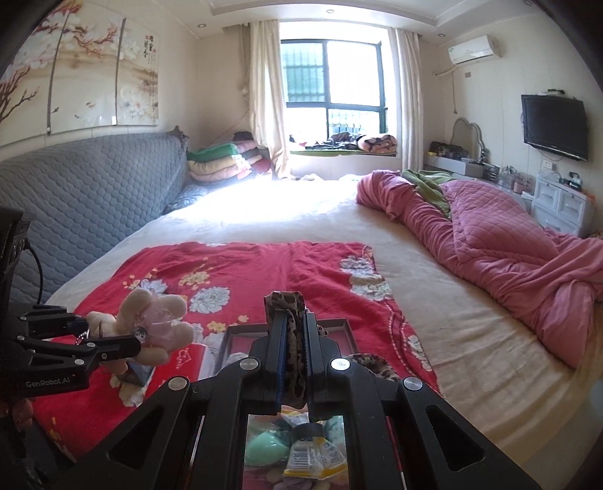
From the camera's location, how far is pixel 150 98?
52.86 inches

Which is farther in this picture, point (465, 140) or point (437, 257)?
point (465, 140)

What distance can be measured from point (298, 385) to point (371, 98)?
4063mm

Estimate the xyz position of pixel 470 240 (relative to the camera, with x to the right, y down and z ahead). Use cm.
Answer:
(51.4, -5.2, 55.2)

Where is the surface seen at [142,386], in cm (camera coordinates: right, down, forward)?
(-28.1, 23.3, 30.5)

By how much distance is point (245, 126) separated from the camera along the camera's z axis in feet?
8.164

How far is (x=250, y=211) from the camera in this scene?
46.22 inches

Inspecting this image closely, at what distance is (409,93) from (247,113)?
2.069 meters

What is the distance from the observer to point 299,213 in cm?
109.4

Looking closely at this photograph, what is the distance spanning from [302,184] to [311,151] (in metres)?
1.305

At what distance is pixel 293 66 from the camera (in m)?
2.730

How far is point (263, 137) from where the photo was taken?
8.111ft

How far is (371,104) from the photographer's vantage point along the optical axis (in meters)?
3.015

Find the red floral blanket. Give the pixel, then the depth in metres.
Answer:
(245, 271), 0.650 metres

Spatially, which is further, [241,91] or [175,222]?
[241,91]

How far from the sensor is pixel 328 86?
2887mm

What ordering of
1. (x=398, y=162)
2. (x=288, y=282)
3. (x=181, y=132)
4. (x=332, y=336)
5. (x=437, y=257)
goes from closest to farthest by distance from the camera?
1. (x=332, y=336)
2. (x=288, y=282)
3. (x=437, y=257)
4. (x=181, y=132)
5. (x=398, y=162)

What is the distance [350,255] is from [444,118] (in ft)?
10.712
